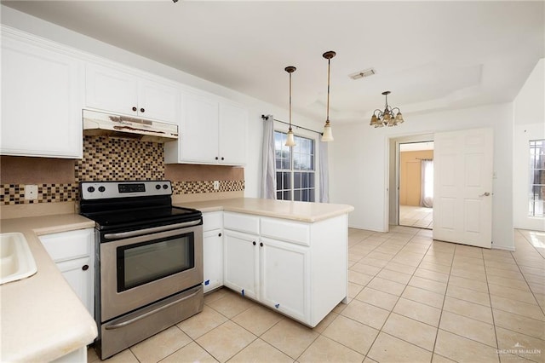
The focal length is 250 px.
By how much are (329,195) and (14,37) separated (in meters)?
5.25

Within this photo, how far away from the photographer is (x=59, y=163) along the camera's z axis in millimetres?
2000

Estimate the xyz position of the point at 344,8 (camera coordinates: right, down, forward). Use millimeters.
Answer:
(534, -1279, 1821)

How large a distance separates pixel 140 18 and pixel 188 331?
251 cm

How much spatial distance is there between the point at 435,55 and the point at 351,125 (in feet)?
10.2

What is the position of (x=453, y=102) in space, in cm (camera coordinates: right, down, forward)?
(300, -131, 407)

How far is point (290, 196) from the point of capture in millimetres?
4738

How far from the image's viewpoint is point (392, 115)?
3.59 meters

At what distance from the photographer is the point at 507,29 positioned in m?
2.06

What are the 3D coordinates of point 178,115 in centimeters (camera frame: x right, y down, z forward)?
(-94, -66, 246)

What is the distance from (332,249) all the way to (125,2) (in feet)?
8.13

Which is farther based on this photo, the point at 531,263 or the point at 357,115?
the point at 357,115

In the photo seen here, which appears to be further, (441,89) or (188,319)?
(441,89)

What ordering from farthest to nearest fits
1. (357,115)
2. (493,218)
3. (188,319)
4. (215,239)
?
(357,115), (493,218), (215,239), (188,319)

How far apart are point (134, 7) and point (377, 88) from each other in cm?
316

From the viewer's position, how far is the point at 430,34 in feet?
7.02

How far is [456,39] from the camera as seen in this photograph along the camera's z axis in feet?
7.30

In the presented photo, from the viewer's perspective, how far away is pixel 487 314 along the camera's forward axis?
2.17m

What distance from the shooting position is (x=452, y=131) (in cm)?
443

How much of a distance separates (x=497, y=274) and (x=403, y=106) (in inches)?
118

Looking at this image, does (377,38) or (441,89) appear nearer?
(377,38)

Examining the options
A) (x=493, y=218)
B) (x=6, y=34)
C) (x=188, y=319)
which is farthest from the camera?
(x=493, y=218)

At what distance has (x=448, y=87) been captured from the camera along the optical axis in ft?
12.0
